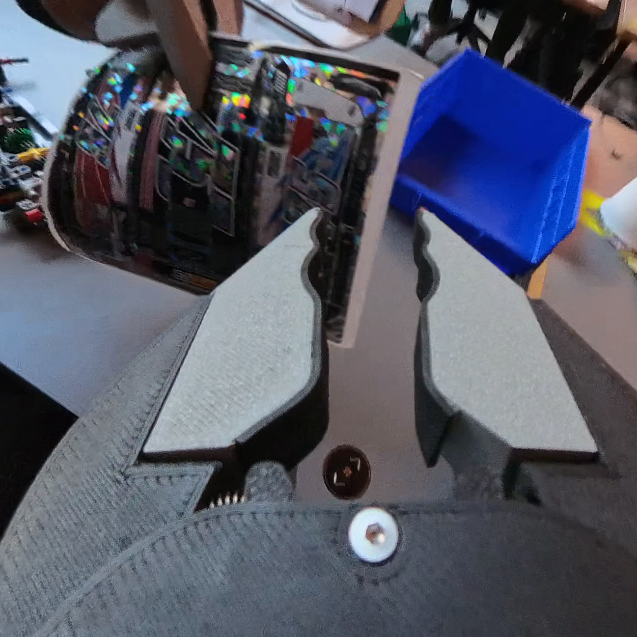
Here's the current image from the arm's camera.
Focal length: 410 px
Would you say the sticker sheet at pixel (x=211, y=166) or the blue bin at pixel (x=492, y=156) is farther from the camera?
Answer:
blue bin
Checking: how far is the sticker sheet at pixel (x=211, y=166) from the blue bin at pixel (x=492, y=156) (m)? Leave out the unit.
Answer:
0.512
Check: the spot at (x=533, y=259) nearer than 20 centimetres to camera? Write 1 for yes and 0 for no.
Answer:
0
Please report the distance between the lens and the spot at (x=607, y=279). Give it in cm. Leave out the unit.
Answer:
37.8
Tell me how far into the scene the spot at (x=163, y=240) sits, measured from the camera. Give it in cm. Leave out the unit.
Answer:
23.5
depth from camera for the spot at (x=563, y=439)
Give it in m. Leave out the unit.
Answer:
0.064
